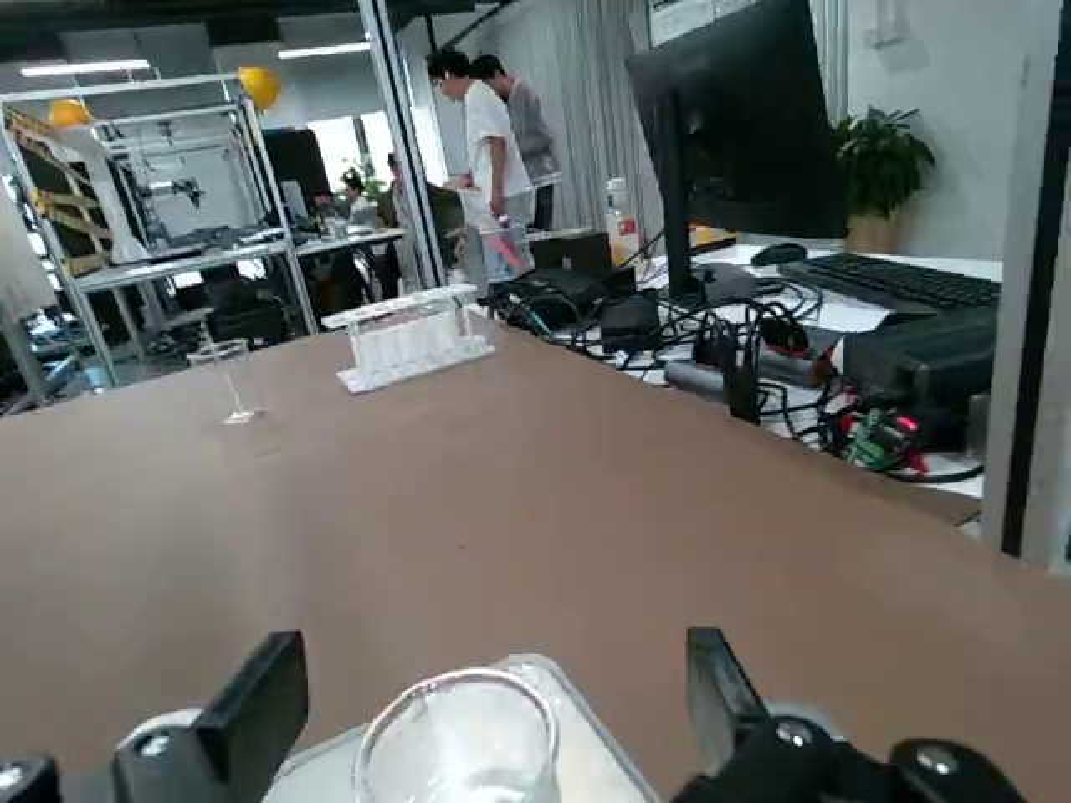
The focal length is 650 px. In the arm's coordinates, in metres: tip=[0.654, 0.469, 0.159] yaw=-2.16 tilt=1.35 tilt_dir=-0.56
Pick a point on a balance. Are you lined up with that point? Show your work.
Balance: pixel (579, 720)
Spot straight below the gripper: below the image
Offset right in the image ≈ 0.007 m
Offset up in the image ≈ 0.084 m
Image right, in the arm's axes = (cos(yaw), sin(yaw)) = (cos(-2.16), sin(-2.16)) = (-0.556, -0.831)
Image up, in the arm's axes = (-sin(yaw), cos(yaw)) = (0.831, -0.556)
Move = offset right × image right + offset up × image up = 0.007 × (-0.556, -0.831) + 0.084 × (0.831, -0.556) = (0.066, -0.053) m
New position = tip + move = (0.654, 0.469) + (0.066, -0.053) = (0.720, 0.416) m
Length of the move = √(0.066² + (-0.053)²) = 0.085 m
Lined up (within 0.02 m)? 0.085 ≥ 0.02, so no
